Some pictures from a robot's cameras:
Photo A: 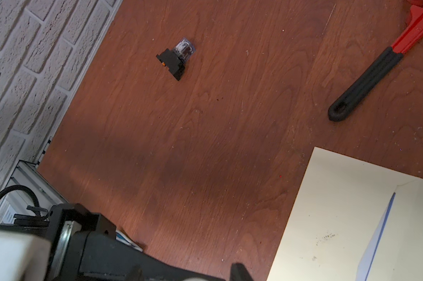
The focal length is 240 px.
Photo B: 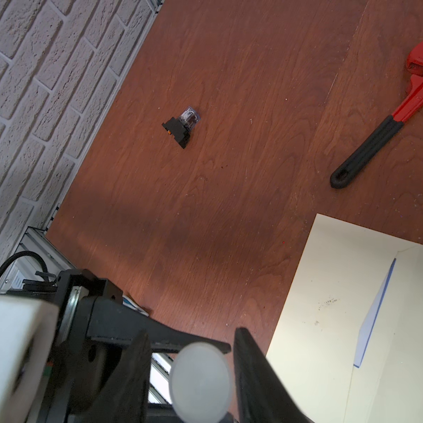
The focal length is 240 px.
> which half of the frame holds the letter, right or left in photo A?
right
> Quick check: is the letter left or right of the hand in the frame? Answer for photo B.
right
